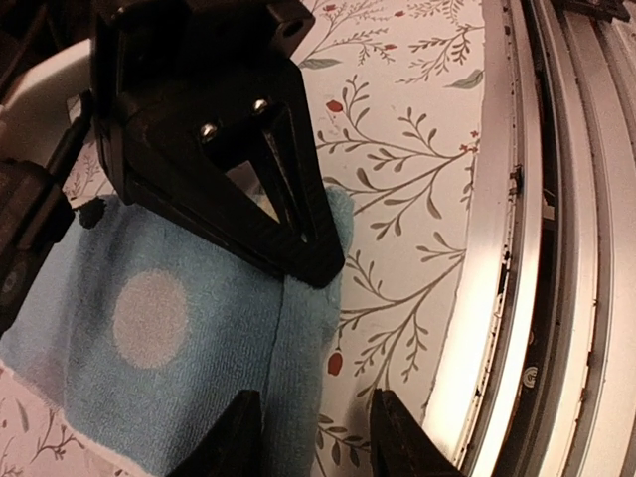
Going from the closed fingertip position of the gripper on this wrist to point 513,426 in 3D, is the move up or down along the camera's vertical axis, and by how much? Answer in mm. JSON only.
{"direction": "down", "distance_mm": 21}

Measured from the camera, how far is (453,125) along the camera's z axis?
0.490 feet

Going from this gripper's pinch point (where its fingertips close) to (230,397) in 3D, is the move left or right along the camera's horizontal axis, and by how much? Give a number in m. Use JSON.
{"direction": "left", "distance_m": 0.032}

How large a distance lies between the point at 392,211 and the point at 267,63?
0.077m

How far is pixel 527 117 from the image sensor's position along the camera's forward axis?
5.57 inches

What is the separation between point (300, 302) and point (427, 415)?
0.061 metres

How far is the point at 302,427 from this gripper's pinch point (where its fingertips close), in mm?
20

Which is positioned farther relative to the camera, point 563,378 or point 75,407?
point 75,407

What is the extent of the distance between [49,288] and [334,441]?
0.187 m

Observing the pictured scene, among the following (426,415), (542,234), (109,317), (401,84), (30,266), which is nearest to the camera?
(30,266)

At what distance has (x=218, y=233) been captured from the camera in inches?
4.41

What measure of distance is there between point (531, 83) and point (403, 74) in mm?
74

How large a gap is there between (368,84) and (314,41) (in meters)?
0.064

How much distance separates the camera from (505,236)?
12.3 cm

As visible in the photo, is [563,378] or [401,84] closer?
[563,378]

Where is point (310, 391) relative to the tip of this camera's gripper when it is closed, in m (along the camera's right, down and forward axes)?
(-0.002, 0.003, 0.016)

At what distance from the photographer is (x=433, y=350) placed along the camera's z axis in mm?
112

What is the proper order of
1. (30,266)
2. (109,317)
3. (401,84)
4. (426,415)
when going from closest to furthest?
(30,266) → (426,415) → (109,317) → (401,84)

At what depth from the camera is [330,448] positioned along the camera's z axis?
4.16 inches

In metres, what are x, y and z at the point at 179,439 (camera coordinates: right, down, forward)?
(-0.053, 0.081, 0.109)

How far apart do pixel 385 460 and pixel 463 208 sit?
0.335ft

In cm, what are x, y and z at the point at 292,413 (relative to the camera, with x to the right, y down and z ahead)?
(-0.8, 6.1, 10.4)

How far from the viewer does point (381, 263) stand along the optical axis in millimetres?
131

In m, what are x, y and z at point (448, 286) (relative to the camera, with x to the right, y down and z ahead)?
(0.050, 0.020, 0.120)

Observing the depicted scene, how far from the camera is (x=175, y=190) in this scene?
3.74 inches

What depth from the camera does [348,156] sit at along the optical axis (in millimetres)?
156
